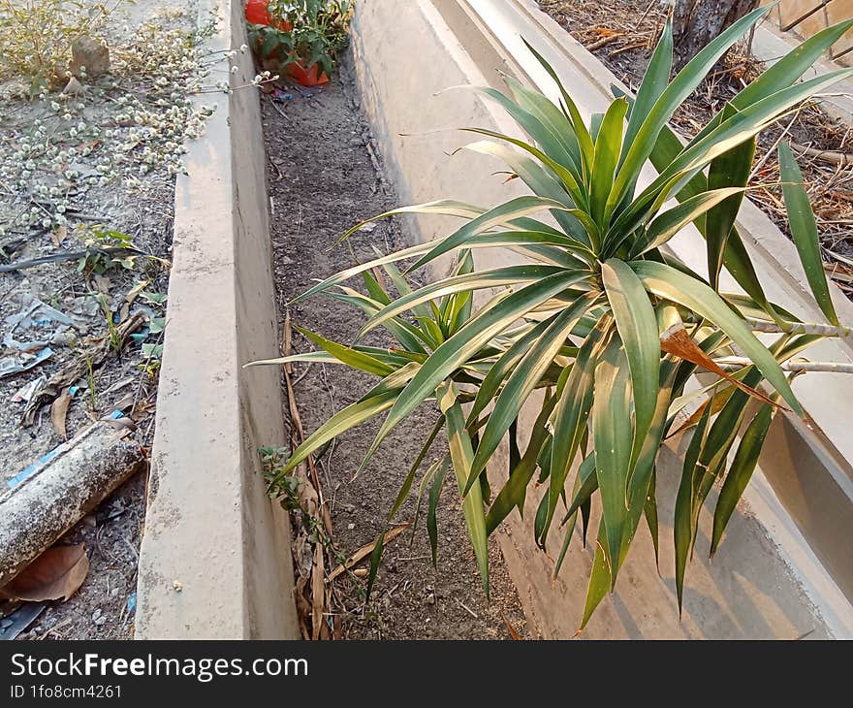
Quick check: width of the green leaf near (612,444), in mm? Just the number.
35
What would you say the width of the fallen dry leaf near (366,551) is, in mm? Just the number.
16
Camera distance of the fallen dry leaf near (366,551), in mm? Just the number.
1640
